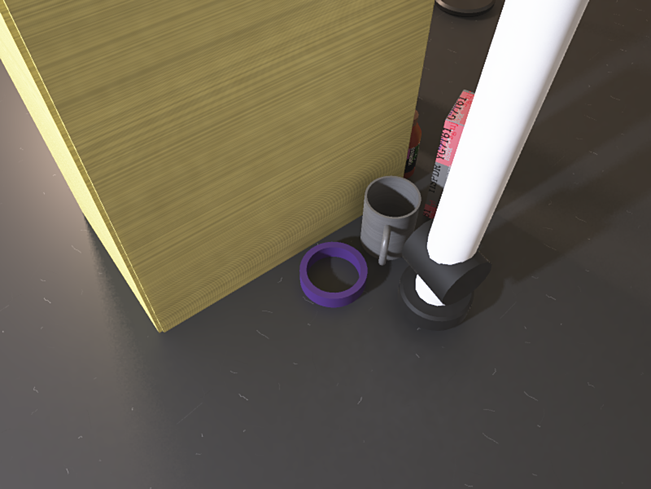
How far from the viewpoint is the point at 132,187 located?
558mm

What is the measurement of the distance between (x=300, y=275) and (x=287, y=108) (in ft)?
0.849

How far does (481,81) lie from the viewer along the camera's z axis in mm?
508

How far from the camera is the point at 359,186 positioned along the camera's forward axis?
823 millimetres

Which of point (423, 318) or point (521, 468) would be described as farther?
point (423, 318)

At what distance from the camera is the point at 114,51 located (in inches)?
17.71

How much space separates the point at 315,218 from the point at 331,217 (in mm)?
34

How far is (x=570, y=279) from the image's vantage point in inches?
32.46

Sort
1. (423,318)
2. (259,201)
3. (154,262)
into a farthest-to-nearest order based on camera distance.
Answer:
(423,318)
(259,201)
(154,262)

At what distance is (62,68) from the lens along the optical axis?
0.433 metres

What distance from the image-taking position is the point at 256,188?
68.0 cm

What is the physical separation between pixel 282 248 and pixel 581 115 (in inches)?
24.02

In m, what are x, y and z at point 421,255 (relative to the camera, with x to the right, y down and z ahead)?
(0.117, 0.013, 0.702)

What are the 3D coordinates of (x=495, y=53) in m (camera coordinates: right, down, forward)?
(0.141, -0.158, 0.475)

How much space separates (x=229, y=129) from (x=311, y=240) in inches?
11.45

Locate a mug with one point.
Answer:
[389,204]

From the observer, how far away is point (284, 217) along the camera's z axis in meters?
0.758

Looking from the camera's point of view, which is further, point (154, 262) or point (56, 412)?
point (56, 412)
